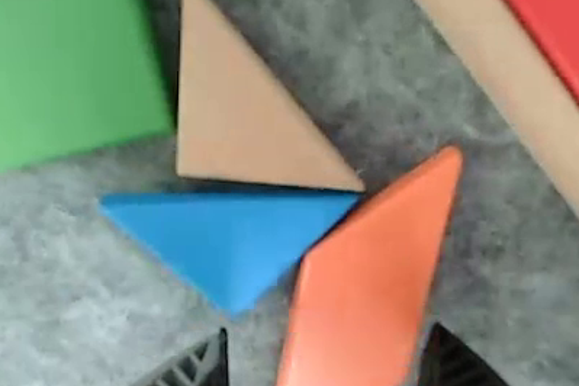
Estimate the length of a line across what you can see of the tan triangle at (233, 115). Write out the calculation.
Physical span: about 2.3 cm
Edge pixels: (176, 164), (277, 80)
Span in pixels = sqrt((277 - 176)^2 + (164 - 80)^2) = 131 px
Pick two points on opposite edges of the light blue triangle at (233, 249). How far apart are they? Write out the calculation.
Physical span: about 2.4 cm
Edge pixels: (231, 191), (237, 314)
Span in pixels = sqrt((237 - 231)^2 + (314 - 191)^2) = 123 px
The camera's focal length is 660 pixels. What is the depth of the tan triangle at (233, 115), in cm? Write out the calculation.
Depth = focal length * physical span / span in pixels = 660 * 2.3 / 131 = 11.6 cm
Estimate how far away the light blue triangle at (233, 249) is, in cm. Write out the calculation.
Depth = focal length * physical span / span in pixels = 660 * 2.4 / 123 = 12.9 cm
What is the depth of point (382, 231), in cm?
11.9
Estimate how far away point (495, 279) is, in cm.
13.3
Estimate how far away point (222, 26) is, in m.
0.11
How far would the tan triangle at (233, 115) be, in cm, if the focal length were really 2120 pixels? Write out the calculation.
Depth = focal length * physical span / span in pixels = 2120 * 2.3 / 131 = 37.2 cm
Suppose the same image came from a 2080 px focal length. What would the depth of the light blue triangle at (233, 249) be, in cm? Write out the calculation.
Depth = focal length * physical span / span in pixels = 2080 * 2.4 / 123 = 40.6 cm
